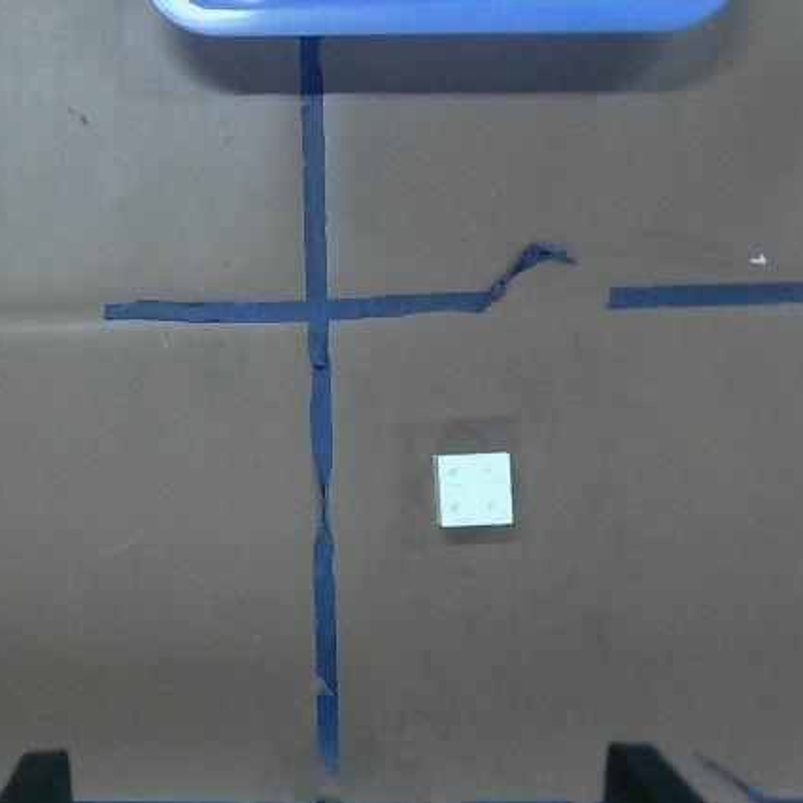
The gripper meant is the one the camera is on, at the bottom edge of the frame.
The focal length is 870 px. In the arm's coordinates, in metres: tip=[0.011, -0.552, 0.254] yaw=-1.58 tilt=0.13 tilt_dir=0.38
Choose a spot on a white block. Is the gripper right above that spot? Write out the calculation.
White block: at (473, 480)
Where the gripper would land: (323, 590)
Offset right in the picture ≈ 0.068 m
Offset up in the picture ≈ 0.052 m
Picture right, in the arm's axes = (cos(yaw), sin(yaw)) = (cos(-1.58), sin(-1.58)) = (-0.009, -1.000)
Picture up, in the arm's axes = (-sin(yaw), cos(yaw)) = (1.000, -0.009)
Move = offset right * picture right + offset up * picture up = 0.068 * (-0.009, -1.000) + 0.052 * (1.000, -0.009) = (0.051, -0.068) m
Goal = tip + move = (0.011, -0.552) + (0.051, -0.068) = (0.062, -0.620) m
Length of the move = sqrt(0.051^2 + (-0.068)^2) = 0.085 m
Lined up (within 0.02 m)? 0.085 >= 0.02, so no
